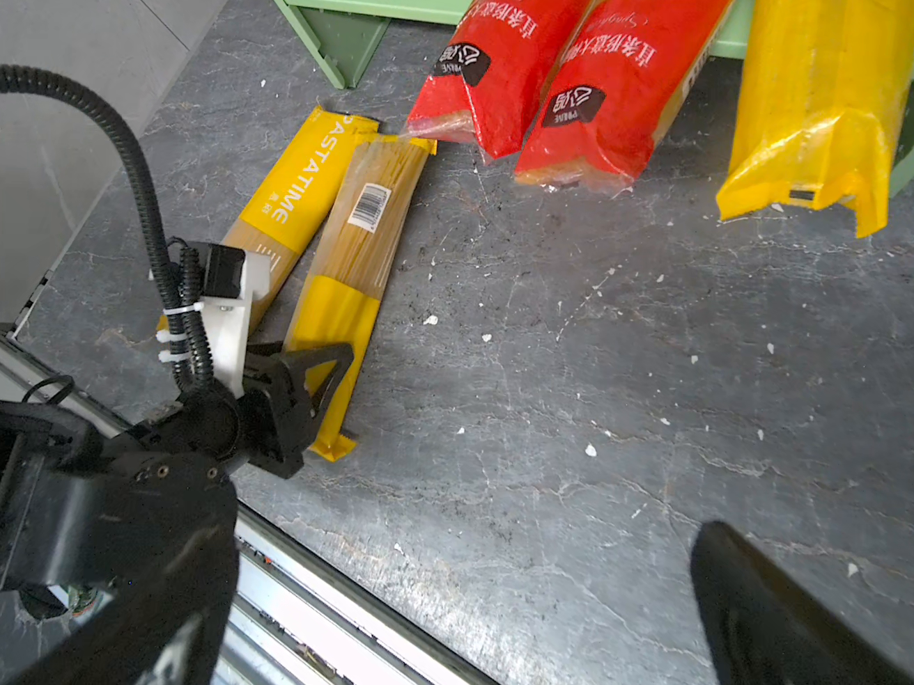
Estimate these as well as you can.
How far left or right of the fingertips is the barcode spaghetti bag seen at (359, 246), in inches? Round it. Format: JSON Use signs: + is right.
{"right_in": -4}
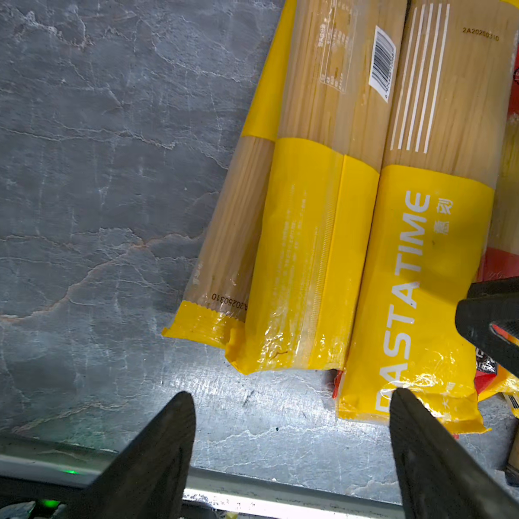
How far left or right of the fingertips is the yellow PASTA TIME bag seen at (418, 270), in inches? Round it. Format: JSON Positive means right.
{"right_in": 3}
